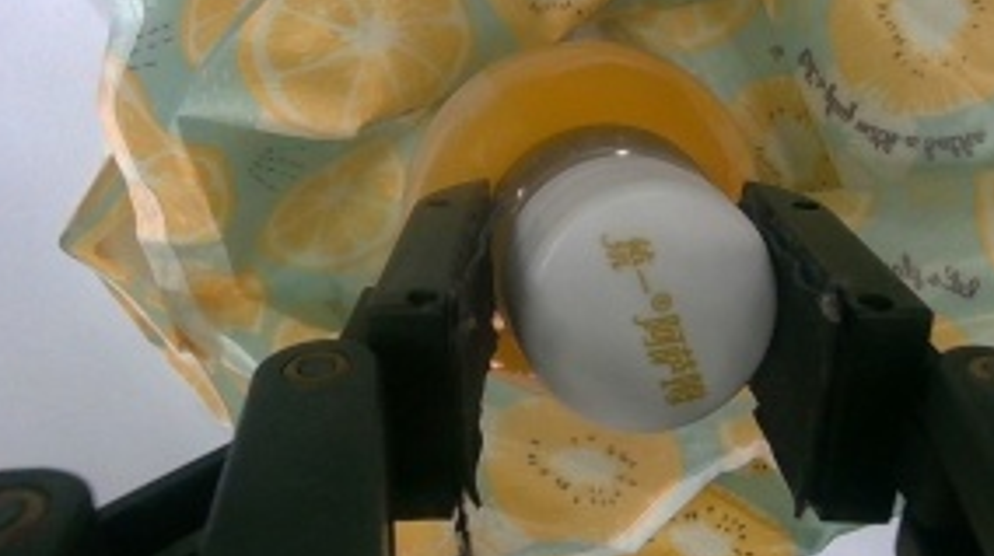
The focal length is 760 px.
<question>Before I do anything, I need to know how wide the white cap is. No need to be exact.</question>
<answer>3 centimetres</answer>
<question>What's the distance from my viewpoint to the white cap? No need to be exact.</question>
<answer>9 centimetres</answer>
